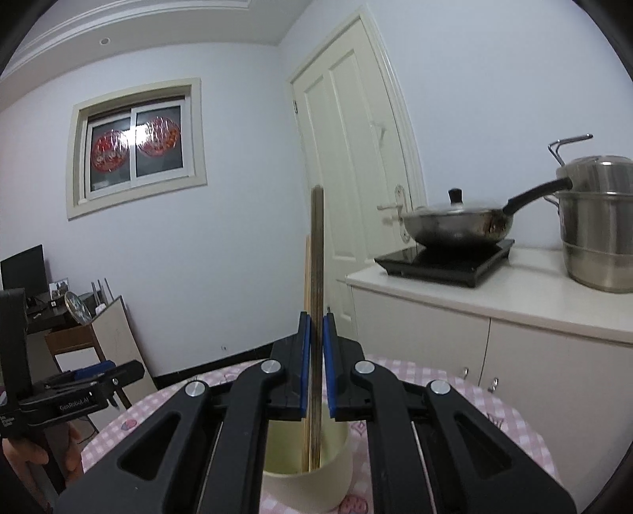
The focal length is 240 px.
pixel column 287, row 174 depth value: 1613 millimetres.
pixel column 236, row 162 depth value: 1452 millimetres.
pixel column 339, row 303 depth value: 1624 millimetres.
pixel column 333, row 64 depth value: 1084 millimetres.
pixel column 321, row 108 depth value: 1299 millimetres.
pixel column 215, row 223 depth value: 1429 millimetres.
